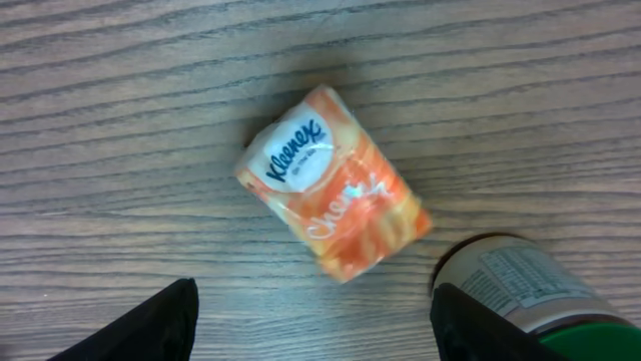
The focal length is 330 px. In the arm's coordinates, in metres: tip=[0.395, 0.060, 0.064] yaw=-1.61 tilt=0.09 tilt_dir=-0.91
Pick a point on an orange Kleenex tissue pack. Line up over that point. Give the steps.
Orange Kleenex tissue pack: pixel (336, 185)
Going straight down, the gripper lands at: (310, 226)
Gap right in the picture ≈ 0.010 m
Gap up in the picture ≈ 0.018 m
Picture right, in the arm's axes = (cos(yaw), sin(yaw)) = (cos(-1.61), sin(-1.61)) = (-0.039, -0.999)
Picture up, in the arm's axes = (-sin(yaw), cos(yaw)) = (0.999, -0.039)
Move = gap right · picture right + gap up · picture up = 0.010 · (-0.039, -0.999) + 0.018 · (0.999, -0.039) = (0.018, -0.011) m
Target = tip + move = (0.395, 0.060) + (0.018, -0.011) = (0.413, 0.049) m
Length of the move = √(0.018² + (-0.011)²) = 0.021 m
Lined up already (within 0.02 m)? 0.021 ≥ 0.02, so no
